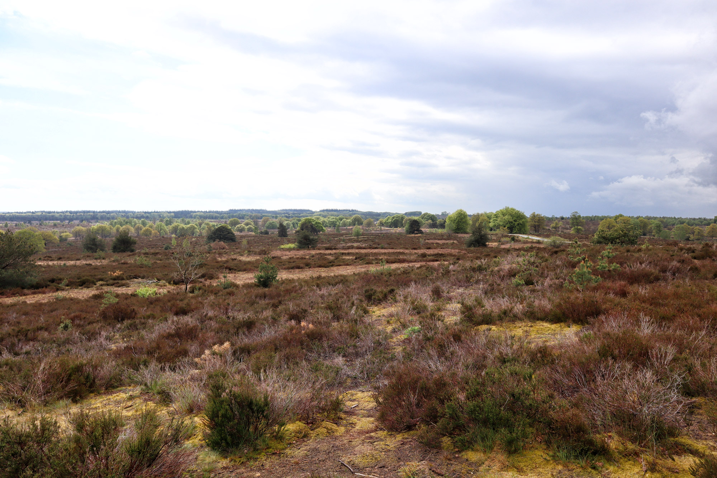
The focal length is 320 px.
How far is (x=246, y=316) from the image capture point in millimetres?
11188

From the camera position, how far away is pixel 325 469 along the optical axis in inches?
127

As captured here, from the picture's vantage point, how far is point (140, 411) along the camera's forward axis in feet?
15.5

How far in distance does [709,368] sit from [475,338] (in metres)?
2.92

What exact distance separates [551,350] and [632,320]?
201cm

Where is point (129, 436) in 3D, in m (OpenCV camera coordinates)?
(-2.28, 1.97, 3.14)

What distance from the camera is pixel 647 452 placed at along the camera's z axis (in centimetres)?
284

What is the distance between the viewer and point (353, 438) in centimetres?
388

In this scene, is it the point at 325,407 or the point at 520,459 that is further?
the point at 325,407

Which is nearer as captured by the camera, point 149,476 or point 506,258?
point 149,476

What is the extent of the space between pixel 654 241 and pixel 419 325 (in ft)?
219

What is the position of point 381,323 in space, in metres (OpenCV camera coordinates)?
(0.66, 2.39, 8.90)

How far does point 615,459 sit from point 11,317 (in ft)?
64.4

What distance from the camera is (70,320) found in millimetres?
12211

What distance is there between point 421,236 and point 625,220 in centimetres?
3668

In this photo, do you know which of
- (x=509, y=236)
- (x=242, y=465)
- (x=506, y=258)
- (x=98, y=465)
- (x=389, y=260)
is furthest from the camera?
(x=509, y=236)

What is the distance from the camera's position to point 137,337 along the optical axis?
9133mm

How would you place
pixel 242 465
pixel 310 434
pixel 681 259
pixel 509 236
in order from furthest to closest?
1. pixel 509 236
2. pixel 681 259
3. pixel 310 434
4. pixel 242 465

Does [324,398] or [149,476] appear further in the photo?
[324,398]

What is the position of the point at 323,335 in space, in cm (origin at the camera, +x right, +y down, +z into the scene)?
(-87, 237, 778)

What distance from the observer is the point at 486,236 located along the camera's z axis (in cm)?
4650

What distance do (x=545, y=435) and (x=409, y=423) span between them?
1.47 m

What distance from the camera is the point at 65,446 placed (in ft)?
8.84
